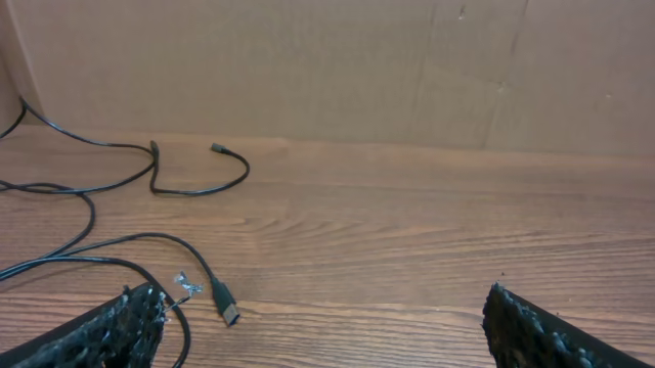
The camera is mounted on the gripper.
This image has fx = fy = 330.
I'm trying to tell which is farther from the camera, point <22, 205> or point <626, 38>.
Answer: point <626, 38>
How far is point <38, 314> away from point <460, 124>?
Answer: 629 mm
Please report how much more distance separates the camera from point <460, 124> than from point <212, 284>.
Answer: 309 mm
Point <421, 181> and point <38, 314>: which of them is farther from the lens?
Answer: point <421, 181>
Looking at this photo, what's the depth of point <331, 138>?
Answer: 624 mm
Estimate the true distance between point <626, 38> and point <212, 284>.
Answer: 720 mm
